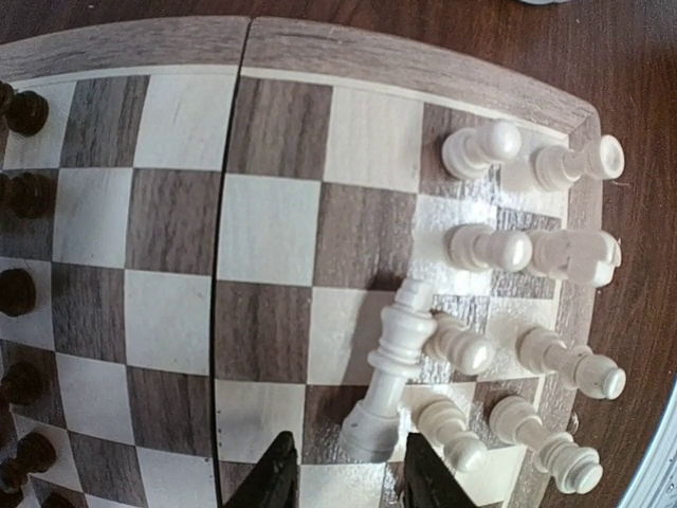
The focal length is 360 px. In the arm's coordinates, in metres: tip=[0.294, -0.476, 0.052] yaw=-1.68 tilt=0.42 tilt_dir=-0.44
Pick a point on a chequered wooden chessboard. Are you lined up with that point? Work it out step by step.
Chequered wooden chessboard: pixel (340, 203)
Where the gripper would land: (351, 449)
Gap right in the picture ~ -0.002 m
Gap up in the picture ~ 0.070 m
Picture right, in the arm's axes = (cos(yaw), sin(yaw)) = (cos(-1.68), sin(-1.68)) = (-0.109, -0.994)
Picture up, in the arm's axes = (-sin(yaw), cos(yaw)) = (0.994, -0.109)
Move = gap right * picture right + gap up * picture up = -0.002 * (-0.109, -0.994) + 0.070 * (0.994, -0.109) = (0.070, -0.006) m
Target = tip + move = (0.294, -0.476) + (0.070, -0.006) = (0.364, -0.482) m
Length of the move = sqrt(0.070**2 + (-0.006)**2) = 0.070 m
Lined up (within 0.02 m)? 0.070 >= 0.02, so no
